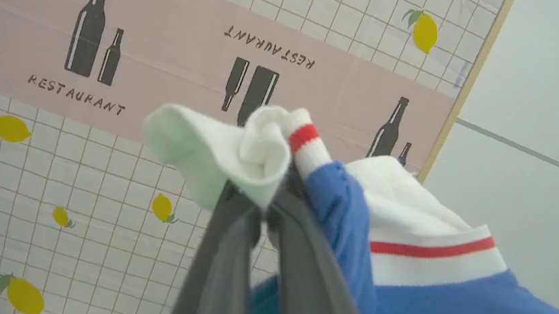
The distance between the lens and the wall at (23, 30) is 0.53 m.
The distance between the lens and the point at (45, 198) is 0.64 m.
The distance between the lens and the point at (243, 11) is 0.57 m.
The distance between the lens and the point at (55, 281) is 0.70 m.
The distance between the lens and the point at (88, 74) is 0.57 m.
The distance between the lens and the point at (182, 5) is 0.56 m.
